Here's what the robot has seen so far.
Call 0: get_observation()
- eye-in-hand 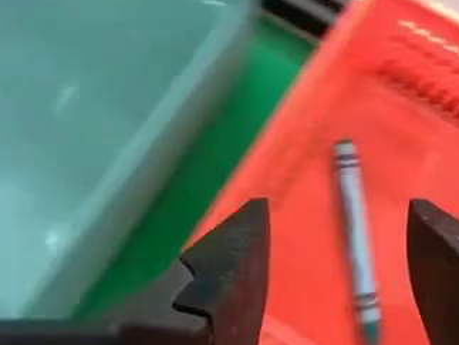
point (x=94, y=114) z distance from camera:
23.1 cm
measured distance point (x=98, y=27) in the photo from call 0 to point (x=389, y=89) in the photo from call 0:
14.9 cm
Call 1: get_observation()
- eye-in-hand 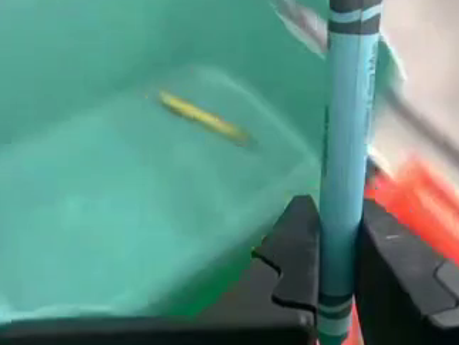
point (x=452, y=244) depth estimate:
30.8 cm
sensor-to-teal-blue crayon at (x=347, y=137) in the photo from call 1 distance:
8.2 cm
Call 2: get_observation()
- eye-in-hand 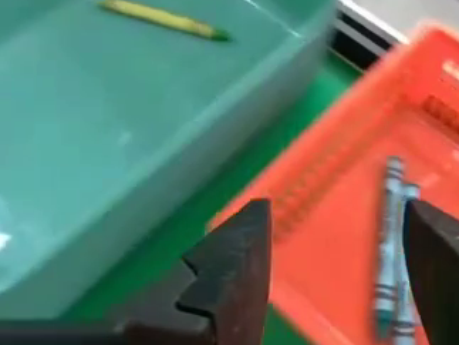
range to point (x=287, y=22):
28.4 cm
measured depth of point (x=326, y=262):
22.1 cm
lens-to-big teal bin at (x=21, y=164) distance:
26.3 cm
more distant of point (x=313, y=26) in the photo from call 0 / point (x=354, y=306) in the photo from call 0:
point (x=313, y=26) in the photo from call 0
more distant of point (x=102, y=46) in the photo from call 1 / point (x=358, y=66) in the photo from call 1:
point (x=102, y=46) in the photo from call 1
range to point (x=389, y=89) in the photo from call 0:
21.5 cm
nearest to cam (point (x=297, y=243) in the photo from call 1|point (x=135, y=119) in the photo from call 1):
point (x=297, y=243) in the photo from call 1
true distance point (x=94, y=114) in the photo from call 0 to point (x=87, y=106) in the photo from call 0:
0.6 cm
